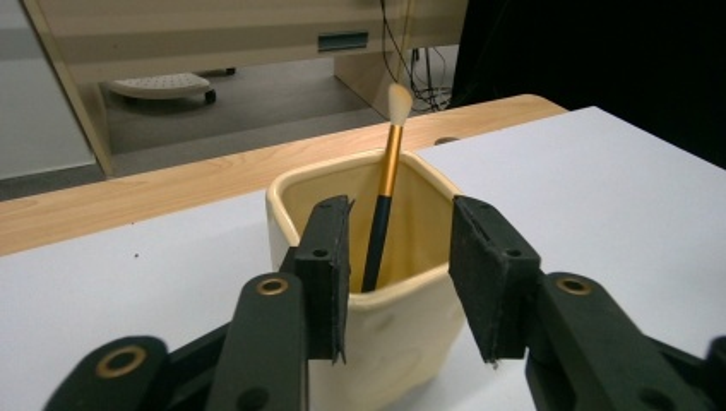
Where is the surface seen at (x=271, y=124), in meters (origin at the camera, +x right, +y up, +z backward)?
(-0.398, 0.353, -1.605)

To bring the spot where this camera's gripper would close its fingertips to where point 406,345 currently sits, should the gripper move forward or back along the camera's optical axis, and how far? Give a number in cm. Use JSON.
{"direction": "forward", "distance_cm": 4.1}

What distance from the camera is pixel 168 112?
1615 mm

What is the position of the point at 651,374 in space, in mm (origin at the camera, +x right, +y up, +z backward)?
(38, -22, -49)

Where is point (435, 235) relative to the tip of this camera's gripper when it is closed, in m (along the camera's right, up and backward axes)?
(0.027, -0.008, -0.075)

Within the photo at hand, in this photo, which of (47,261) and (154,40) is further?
(154,40)

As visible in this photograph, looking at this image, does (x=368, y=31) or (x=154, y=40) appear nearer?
(x=154, y=40)

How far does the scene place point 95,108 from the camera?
1314mm

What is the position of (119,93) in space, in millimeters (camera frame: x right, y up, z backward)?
(-1045, 482, -1576)

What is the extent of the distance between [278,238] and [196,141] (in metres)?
1.472

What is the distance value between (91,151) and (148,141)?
258 millimetres

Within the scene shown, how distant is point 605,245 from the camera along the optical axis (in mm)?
314

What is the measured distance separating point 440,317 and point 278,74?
6.811ft

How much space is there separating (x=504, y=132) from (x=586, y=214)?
0.151 meters

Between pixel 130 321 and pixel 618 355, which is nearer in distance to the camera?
pixel 618 355

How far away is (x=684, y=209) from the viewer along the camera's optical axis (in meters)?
0.363

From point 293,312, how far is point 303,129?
158.9 centimetres

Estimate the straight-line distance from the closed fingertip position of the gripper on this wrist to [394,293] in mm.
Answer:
26

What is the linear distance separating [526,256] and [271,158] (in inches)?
14.21

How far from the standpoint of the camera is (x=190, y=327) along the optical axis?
0.742 ft

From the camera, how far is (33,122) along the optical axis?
1.046m

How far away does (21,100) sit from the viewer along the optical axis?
100.2 cm

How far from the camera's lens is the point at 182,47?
1.160 metres

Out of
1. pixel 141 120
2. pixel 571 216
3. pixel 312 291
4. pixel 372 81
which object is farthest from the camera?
pixel 372 81

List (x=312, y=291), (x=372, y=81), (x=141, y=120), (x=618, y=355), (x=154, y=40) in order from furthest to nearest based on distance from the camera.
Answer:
(x=372, y=81) → (x=141, y=120) → (x=154, y=40) → (x=312, y=291) → (x=618, y=355)

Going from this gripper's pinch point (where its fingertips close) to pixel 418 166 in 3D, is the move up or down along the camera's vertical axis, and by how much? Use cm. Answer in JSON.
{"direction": "up", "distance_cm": 2.7}

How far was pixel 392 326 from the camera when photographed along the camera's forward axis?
137 mm
